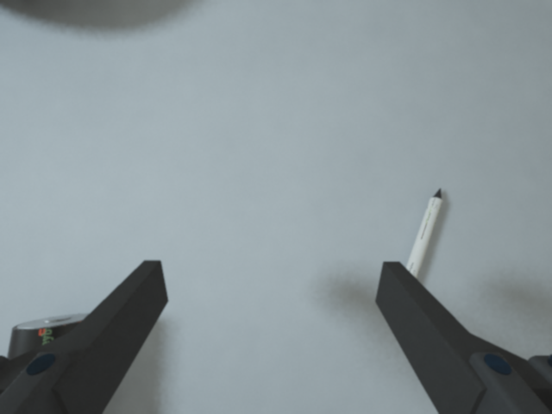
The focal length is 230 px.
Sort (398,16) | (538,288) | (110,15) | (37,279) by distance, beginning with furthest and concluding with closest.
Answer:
(398,16)
(110,15)
(538,288)
(37,279)

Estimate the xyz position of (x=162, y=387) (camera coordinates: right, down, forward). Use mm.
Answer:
(-67, 106, 138)

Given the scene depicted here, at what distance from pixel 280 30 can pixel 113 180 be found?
180 mm

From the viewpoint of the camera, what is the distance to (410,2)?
0.22 m

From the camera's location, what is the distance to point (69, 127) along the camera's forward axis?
0.17 metres

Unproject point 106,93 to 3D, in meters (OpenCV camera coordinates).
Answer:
(-0.127, -0.085, 0.175)

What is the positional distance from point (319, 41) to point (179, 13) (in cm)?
12.0

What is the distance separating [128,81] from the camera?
17.8 centimetres

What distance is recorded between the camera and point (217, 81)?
7.25 inches

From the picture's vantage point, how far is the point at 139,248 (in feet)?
0.50

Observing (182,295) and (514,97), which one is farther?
(514,97)

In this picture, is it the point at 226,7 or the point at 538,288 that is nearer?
the point at 538,288

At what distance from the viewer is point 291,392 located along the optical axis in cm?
14.2

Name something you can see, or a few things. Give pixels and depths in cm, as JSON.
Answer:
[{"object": "pen", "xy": [424, 234], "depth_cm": 16.2}]

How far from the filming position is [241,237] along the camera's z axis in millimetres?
160

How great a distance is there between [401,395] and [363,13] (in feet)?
0.98

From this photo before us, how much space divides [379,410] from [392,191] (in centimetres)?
14.2

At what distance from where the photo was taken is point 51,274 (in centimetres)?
14.6
